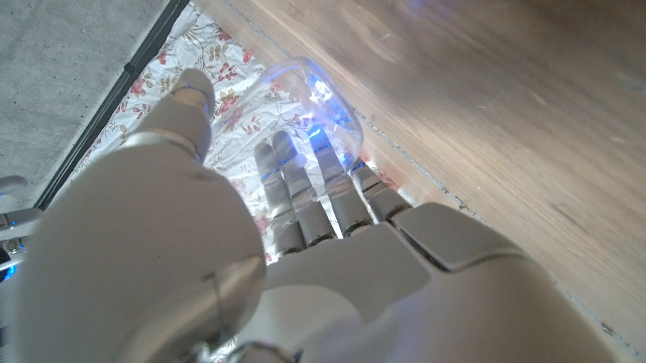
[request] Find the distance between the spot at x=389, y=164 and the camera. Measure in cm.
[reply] Somewhere near 40.3 cm.
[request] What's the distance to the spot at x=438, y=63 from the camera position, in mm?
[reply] The camera is 106 mm from the spot at x=438, y=63.
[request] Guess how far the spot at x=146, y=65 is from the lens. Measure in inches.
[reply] About 27.3 in.
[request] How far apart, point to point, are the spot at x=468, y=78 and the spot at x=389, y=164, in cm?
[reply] I'd say 30.8 cm.
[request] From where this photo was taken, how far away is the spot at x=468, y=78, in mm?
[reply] About 100 mm from the camera.
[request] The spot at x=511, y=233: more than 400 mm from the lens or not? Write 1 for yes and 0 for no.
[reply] 0
